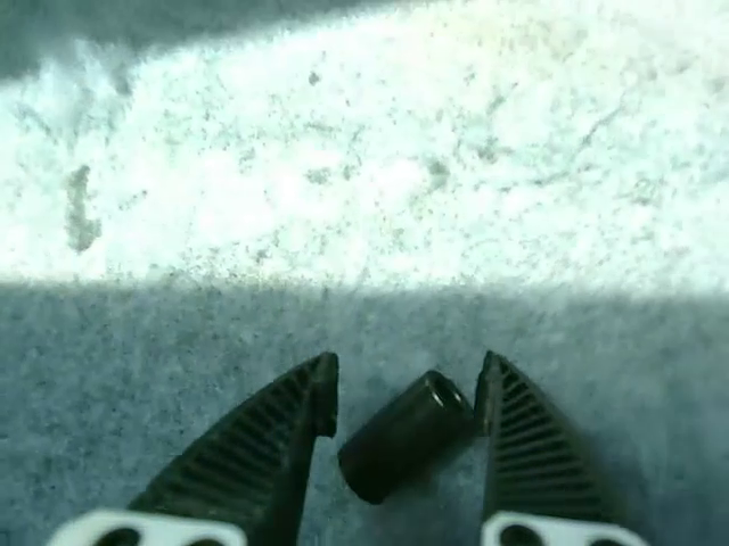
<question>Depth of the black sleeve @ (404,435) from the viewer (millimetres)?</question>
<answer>126 millimetres</answer>
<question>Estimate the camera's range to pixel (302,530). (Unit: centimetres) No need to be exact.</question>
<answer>16 centimetres</answer>
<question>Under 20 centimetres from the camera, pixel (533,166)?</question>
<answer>yes</answer>
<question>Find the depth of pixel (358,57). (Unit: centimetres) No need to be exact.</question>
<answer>14 centimetres</answer>
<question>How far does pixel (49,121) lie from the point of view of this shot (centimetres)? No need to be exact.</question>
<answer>17 centimetres</answer>
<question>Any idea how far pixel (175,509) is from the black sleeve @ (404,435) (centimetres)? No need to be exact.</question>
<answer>6 centimetres</answer>
